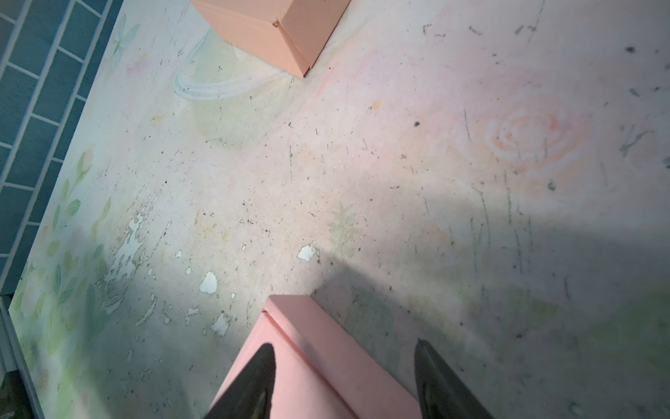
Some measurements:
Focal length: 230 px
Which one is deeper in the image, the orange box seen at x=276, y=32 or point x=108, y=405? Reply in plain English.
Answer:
Point x=108, y=405 sits farther back.
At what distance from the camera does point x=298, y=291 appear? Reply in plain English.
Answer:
Roughly 163mm.
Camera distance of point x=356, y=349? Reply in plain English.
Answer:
It's roughly 132mm from the lens.
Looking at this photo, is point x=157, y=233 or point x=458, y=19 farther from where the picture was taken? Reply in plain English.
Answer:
Point x=157, y=233 is deeper.
